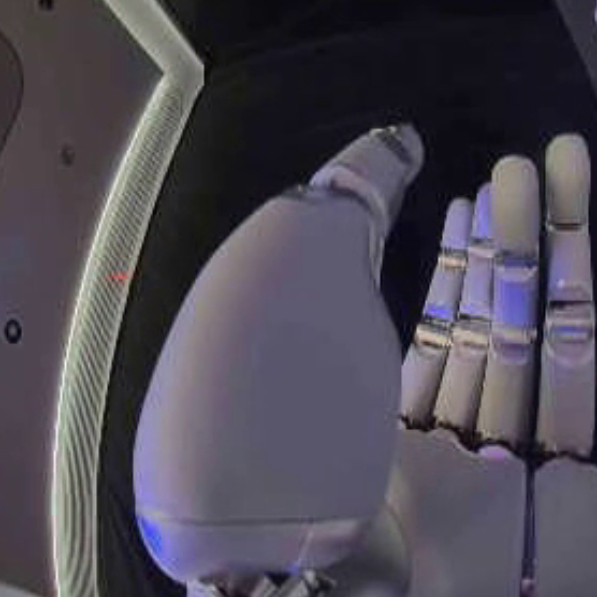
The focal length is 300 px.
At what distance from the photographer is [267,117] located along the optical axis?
1.214m

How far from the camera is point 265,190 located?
3.606 ft

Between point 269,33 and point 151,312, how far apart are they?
136.6cm

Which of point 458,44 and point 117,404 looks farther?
point 117,404

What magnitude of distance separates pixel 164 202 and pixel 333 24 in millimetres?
1153

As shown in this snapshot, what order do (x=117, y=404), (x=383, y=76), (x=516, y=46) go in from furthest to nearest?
(x=117, y=404)
(x=383, y=76)
(x=516, y=46)

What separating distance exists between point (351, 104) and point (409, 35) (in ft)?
1.089

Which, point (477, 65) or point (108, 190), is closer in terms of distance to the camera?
point (477, 65)

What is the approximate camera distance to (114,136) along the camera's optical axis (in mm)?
1404

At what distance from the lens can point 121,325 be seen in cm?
144.0

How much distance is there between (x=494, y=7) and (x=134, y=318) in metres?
1.943

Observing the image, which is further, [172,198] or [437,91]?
[172,198]

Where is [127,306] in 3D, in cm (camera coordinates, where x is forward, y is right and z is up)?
(146.5, -92.5, -5.0)

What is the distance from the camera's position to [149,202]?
5.056ft

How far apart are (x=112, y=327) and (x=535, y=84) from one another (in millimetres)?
1972

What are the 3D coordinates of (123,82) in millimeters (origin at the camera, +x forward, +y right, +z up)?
(1354, -1055, 920)

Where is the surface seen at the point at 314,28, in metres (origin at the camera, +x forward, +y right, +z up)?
(1.189, 0.028, 1.053)

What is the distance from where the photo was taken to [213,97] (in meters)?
1.565

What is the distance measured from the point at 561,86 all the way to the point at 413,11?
2.172 feet

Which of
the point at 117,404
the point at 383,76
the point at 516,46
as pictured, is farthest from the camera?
the point at 117,404

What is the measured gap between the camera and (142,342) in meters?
1.326

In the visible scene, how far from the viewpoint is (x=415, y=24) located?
85.9cm

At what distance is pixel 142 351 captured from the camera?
130.5 cm
